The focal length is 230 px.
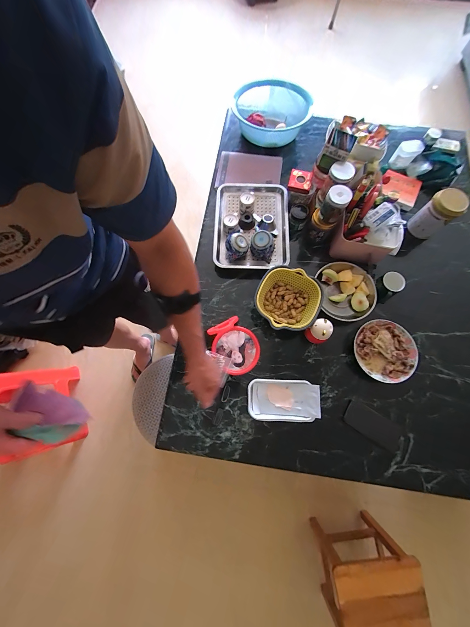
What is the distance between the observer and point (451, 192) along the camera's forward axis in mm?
725

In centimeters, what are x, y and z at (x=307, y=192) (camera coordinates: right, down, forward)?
(25.4, -42.1, 81.2)

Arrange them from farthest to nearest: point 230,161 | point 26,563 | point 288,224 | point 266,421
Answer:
1. point 26,563
2. point 230,161
3. point 288,224
4. point 266,421

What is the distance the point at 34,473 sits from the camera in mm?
1443

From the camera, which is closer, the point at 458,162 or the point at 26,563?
the point at 458,162

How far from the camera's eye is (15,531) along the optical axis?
1.320 m

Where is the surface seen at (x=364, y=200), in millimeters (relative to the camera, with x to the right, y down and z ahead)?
(404, -353, 729)

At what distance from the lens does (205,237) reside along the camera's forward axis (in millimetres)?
897

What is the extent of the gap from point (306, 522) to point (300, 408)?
2.920 feet

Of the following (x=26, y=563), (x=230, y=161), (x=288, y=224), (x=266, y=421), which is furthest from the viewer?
(x=26, y=563)

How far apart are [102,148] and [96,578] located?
213.3 cm

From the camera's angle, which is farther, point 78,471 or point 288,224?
point 78,471

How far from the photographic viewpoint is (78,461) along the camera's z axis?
1567 millimetres

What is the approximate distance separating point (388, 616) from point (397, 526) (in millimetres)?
321

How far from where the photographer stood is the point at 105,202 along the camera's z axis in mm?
220

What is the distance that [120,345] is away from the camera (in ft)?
3.211

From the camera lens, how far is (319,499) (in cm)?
118.8

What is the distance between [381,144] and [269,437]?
116.5 cm

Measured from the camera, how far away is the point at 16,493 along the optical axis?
1376 millimetres

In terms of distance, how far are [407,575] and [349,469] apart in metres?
0.500

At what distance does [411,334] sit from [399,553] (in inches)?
30.17

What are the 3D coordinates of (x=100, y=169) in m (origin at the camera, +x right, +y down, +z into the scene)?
(-0.107, -0.115, 0.186)

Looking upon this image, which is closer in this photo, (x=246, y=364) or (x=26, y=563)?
(x=246, y=364)
